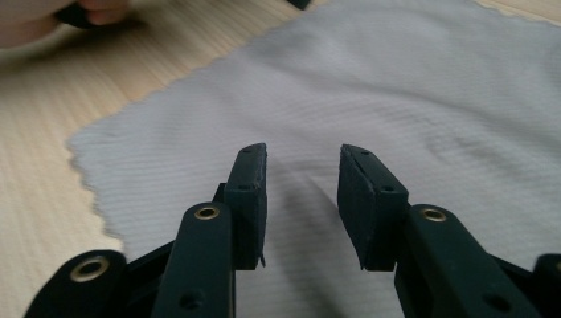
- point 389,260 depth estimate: 7.4 centimetres
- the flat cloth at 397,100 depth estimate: 14.6 centimetres
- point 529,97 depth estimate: 14.5 centimetres
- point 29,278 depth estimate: 10.9 centimetres
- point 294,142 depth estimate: 13.7 centimetres
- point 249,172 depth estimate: 7.9 centimetres
